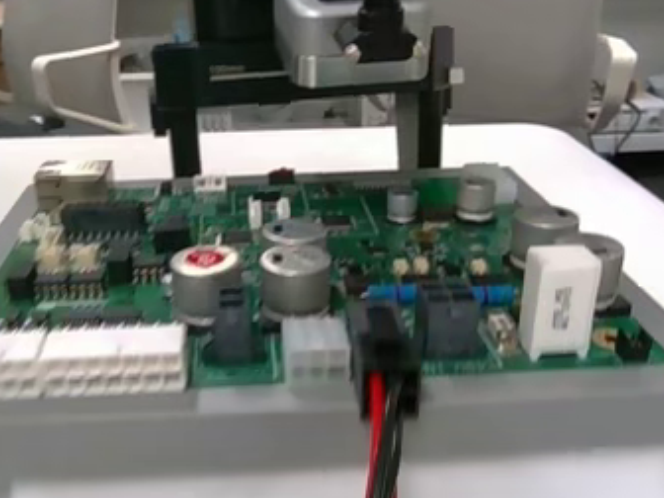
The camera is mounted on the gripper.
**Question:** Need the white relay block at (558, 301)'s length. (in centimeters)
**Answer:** 2.5 centimeters

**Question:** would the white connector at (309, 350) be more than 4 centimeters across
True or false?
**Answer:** false

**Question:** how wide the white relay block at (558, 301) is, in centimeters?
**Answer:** 1.6 centimeters

